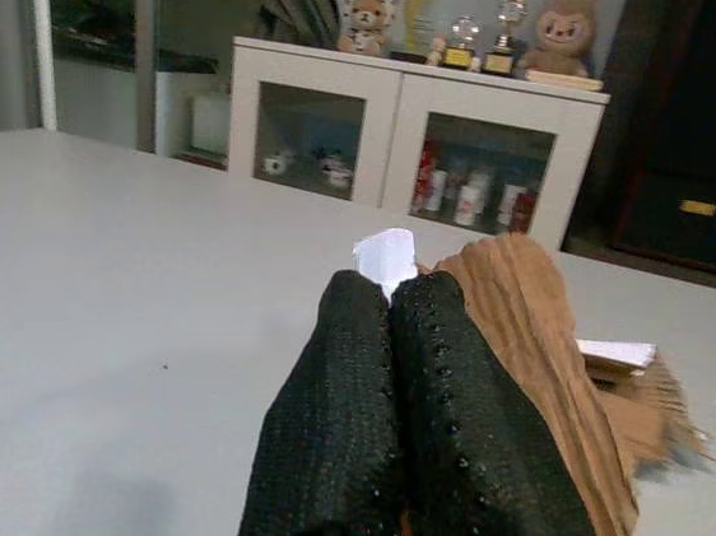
Operator: Locate the white cabinet with one point. Answer "unknown" if you can't see it.
Robot: 414,143
Operator: Could you estimate how far the spot at 505,18 is from the camera?
Robot: 1107 millimetres.
Operator: Given 2400 millimetres, is the spot at 466,175 nearer the camera than that? Return a boolean.
Robot: True
